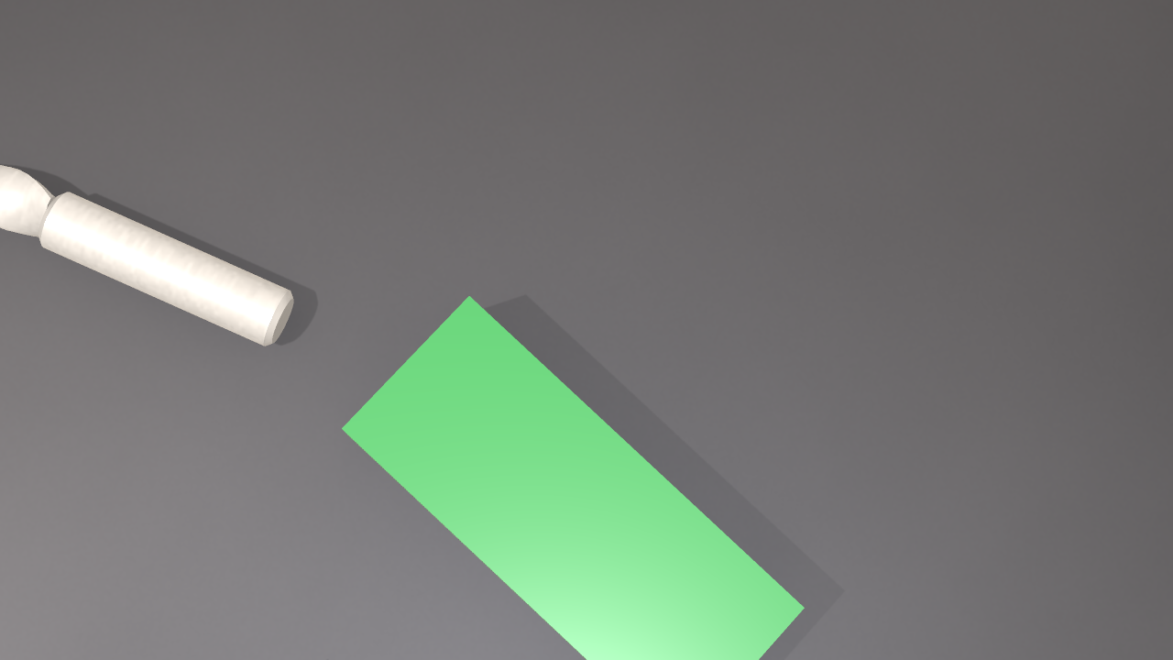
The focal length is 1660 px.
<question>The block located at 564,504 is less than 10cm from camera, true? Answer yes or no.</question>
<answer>No</answer>
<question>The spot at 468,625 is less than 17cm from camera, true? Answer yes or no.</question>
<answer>No</answer>
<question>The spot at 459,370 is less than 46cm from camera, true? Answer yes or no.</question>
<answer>Yes</answer>
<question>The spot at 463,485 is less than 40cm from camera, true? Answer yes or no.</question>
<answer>Yes</answer>
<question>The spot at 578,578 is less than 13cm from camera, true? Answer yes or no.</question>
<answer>No</answer>
